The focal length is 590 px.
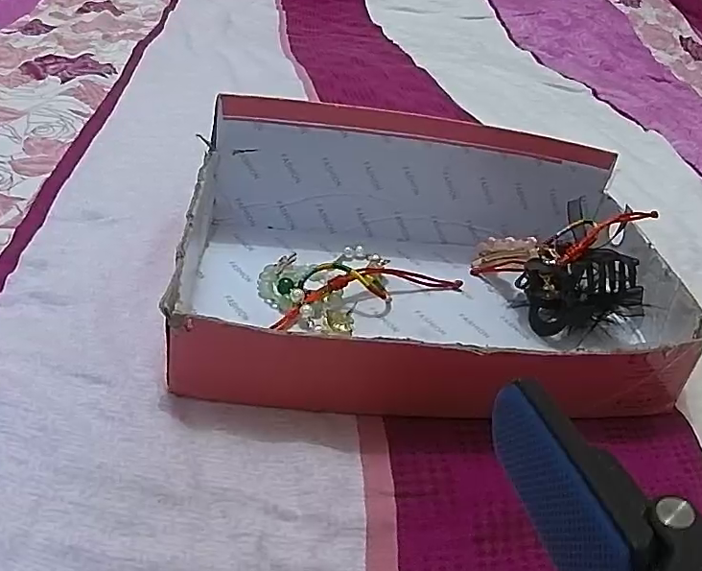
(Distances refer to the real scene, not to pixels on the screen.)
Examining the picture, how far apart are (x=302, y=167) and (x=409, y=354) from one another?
0.168m

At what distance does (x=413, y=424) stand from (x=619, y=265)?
154mm

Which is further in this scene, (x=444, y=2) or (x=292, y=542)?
(x=444, y=2)

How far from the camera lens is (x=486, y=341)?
31.4 cm

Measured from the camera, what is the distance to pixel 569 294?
0.313m

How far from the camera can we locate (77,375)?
0.793ft

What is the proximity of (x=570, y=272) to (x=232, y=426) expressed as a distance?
198 millimetres

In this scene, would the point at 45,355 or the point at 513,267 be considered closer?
the point at 45,355

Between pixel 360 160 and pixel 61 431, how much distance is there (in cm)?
23.4

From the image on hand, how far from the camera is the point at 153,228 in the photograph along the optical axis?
34.7 cm

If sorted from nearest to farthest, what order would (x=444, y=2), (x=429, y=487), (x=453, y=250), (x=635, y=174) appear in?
(x=429, y=487), (x=453, y=250), (x=635, y=174), (x=444, y=2)

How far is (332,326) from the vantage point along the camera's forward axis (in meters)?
0.298

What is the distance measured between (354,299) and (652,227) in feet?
0.940

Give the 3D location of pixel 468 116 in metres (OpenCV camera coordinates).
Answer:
(0.133, -0.179, 0.617)

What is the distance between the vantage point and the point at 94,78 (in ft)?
1.796

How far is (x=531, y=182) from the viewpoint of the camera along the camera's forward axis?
14.77 inches

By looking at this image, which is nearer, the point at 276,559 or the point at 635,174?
the point at 276,559

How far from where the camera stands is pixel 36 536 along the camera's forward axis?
0.177 meters

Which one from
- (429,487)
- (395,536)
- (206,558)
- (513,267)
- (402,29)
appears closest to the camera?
(206,558)

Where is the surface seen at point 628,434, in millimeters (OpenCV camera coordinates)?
(143, 77, 270)

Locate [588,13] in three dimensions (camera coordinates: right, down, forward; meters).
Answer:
(0.575, -0.593, 1.178)

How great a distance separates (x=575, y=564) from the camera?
0.260ft

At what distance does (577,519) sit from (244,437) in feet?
0.578
